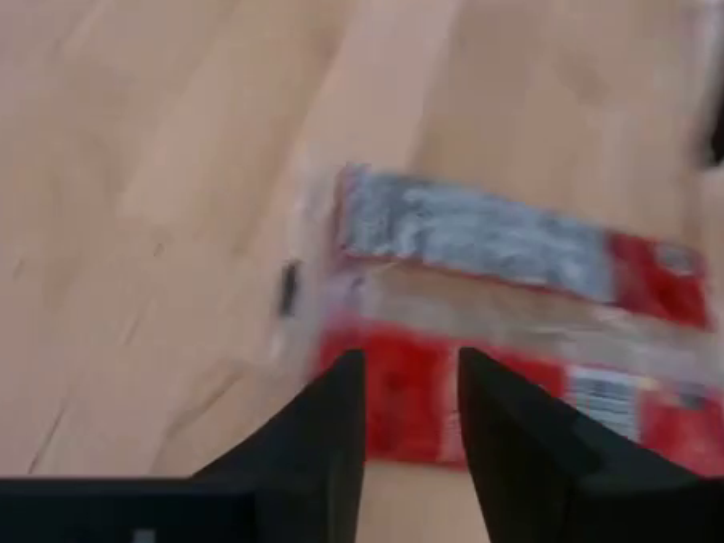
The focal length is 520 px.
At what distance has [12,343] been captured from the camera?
5.87 inches

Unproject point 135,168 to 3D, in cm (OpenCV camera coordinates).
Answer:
(-7.9, -3.6, 18.0)

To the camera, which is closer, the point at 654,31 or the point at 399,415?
the point at 399,415

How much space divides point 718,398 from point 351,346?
0.152 meters

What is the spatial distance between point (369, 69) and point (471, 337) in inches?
4.85

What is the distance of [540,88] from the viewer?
246 mm

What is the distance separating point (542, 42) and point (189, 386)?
233 millimetres

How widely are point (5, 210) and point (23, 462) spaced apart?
78 millimetres

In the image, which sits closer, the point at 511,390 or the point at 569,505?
the point at 569,505

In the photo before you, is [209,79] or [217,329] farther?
[209,79]

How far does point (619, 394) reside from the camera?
19.0cm

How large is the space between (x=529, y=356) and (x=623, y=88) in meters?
0.163

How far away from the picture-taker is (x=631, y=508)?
0.160 feet

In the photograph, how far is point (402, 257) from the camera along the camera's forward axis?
0.190 meters

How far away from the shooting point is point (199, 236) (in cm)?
17.6

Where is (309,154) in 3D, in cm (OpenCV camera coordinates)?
(-2.0, -4.5, 20.0)

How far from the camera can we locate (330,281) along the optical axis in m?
0.181

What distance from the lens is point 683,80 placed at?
27.8 centimetres

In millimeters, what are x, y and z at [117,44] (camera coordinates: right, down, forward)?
(-93, -87, 198)

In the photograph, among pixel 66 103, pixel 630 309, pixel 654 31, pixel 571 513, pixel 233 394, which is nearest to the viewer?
pixel 571 513

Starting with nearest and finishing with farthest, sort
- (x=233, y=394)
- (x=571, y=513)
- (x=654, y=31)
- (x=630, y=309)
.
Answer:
(x=571, y=513), (x=233, y=394), (x=630, y=309), (x=654, y=31)

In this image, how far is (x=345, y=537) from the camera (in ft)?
0.230

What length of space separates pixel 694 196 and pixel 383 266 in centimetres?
16.7
